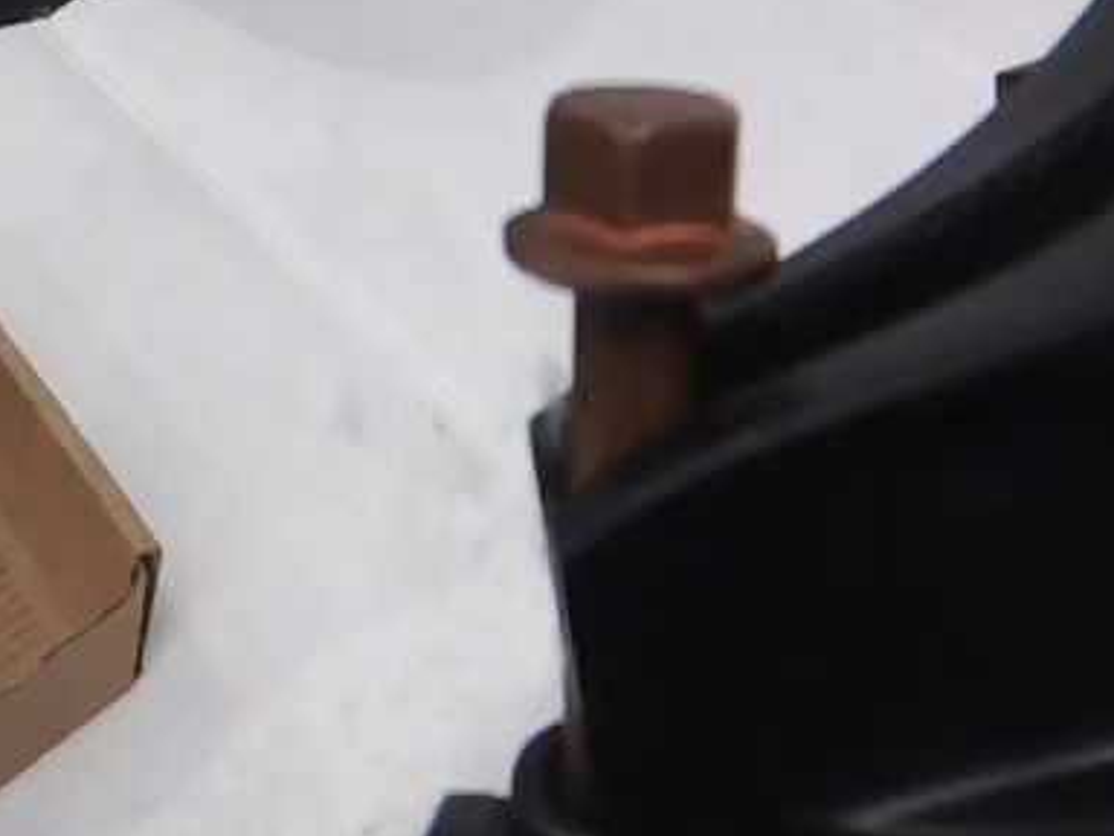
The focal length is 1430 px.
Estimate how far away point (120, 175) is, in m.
0.42
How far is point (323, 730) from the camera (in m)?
0.33
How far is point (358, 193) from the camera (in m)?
0.44
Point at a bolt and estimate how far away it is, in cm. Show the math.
Location: (639, 187)
Edges: (595, 88), (687, 411)
Size in pixels = √((687 − 595)² + (411 − 88)²) = 336 px
True size ≈ 2.1 cm
Distance from the camera = focal length × true size / size in pixels = 1430 × 2.1 / 336 = 8.9 cm
